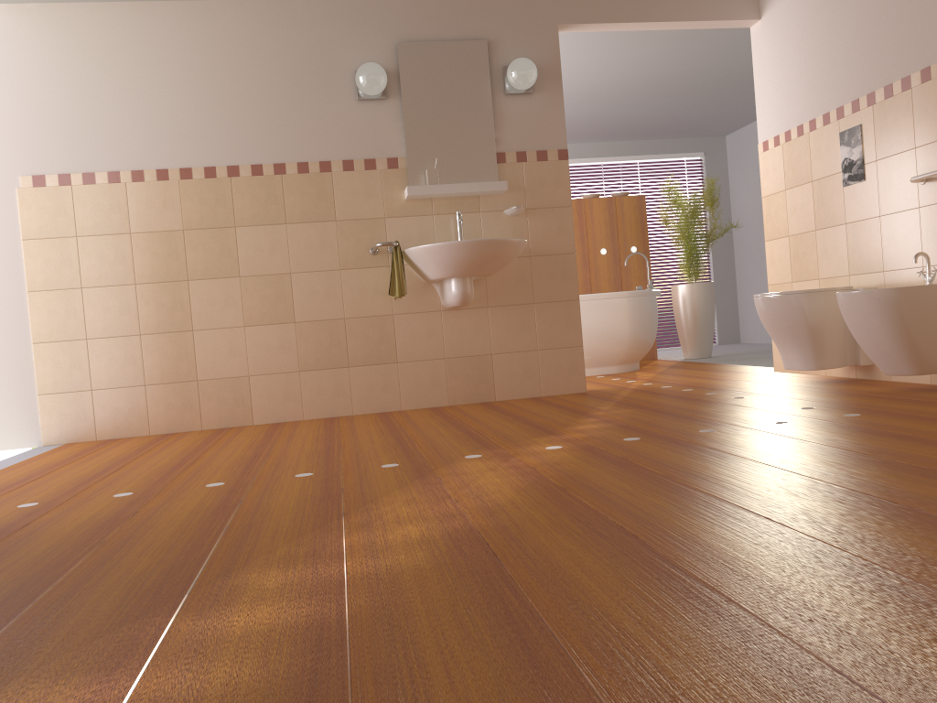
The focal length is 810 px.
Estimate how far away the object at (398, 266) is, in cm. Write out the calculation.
Opposite edges: (397, 241), (397, 298)
Real size ≈ 30.3 cm
Size in the image = 298 - 241 = 57 px
Depth = focal length · real size / size in the image = 810 · 30.3 / 57 = 430.6 cm
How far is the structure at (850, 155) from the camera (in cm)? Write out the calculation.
Opposite edges: (850, 127), (854, 183)
Real size ≈ 28.0 cm
Size in the image = √((854 - 850)² + (183 - 127)²) = 56 px
Depth = focal length · real size / size in the image = 810 · 28.0 / 56 = 405.0 cm
